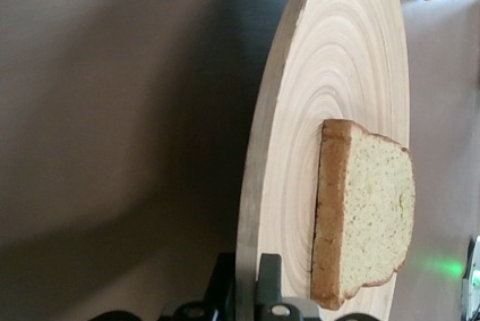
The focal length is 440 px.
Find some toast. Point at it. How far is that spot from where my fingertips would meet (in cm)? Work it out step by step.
Where the fingertips would meet: at (247, 297), depth ≈ 16.4 cm
Toast: at (374, 205), depth ≈ 29.8 cm
Ahead = object depth - fingertip depth = 29.8 - 16.4 = 13.4 cm
Right of the fingertips ≈ 7.7 cm
Down from the fingertips ≈ -1.1 cm
Distance = √(ahead² + right² + down²) = √(13.4² + 7.7² + (-1.1)²) = 15.5 cm
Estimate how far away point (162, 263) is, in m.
0.211
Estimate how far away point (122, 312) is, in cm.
11.6
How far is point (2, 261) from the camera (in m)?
0.148
